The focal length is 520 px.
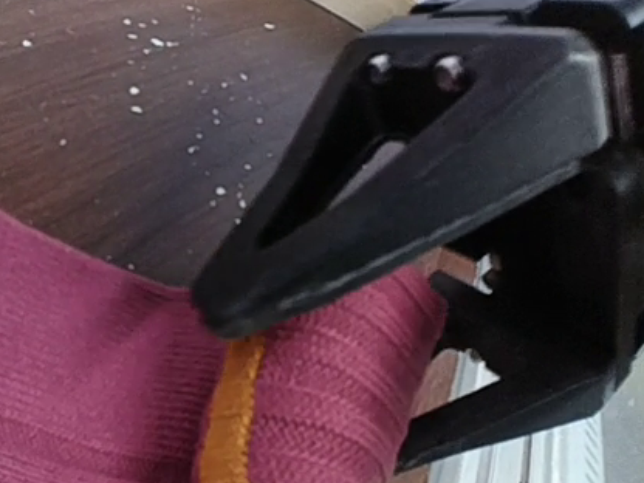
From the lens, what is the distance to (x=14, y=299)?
0.096 metres

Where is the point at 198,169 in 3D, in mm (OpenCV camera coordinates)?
(-41, -24, 169)

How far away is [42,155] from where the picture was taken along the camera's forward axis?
12.7cm

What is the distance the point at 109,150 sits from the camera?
146 millimetres

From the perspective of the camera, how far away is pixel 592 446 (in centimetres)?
26.5

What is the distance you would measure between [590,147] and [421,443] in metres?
0.074

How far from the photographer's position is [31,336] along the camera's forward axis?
0.311 ft

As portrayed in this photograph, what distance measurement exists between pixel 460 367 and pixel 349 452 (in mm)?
145

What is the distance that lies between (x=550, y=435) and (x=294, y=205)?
0.687 ft

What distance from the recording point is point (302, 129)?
0.353 ft

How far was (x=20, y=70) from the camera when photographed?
0.137m

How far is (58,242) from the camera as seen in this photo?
0.366 feet

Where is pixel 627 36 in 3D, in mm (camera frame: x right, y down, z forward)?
(59, -40, 84)

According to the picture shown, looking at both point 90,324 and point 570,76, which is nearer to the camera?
point 570,76

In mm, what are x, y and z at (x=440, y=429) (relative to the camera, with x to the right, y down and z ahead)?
(28, 44, 115)

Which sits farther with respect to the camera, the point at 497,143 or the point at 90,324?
the point at 90,324

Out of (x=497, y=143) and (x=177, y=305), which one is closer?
(x=497, y=143)

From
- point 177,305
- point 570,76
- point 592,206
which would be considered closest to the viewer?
point 570,76

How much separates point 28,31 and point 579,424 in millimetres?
330

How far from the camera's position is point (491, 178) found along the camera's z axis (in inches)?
3.11

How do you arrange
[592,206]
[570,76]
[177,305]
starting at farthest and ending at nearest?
[177,305]
[592,206]
[570,76]

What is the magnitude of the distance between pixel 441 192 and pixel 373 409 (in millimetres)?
39

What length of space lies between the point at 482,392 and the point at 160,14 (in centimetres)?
19.9
